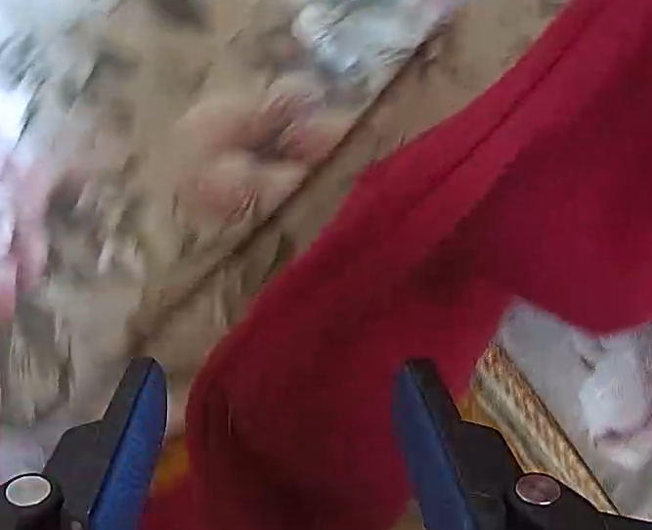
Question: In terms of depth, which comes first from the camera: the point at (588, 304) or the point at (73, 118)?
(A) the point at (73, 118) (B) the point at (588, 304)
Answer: (B) the point at (588, 304)

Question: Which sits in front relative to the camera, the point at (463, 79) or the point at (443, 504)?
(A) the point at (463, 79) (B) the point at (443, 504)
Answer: (B) the point at (443, 504)

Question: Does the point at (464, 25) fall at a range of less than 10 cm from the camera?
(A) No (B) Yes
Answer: (A) No

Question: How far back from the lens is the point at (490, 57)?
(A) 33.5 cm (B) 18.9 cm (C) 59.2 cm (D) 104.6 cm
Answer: (B) 18.9 cm

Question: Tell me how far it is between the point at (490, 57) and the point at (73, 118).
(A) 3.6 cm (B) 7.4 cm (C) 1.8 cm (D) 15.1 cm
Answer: (D) 15.1 cm

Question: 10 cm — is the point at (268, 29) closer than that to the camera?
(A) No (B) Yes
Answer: (A) No

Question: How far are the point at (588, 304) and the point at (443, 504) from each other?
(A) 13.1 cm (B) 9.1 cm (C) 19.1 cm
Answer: (B) 9.1 cm

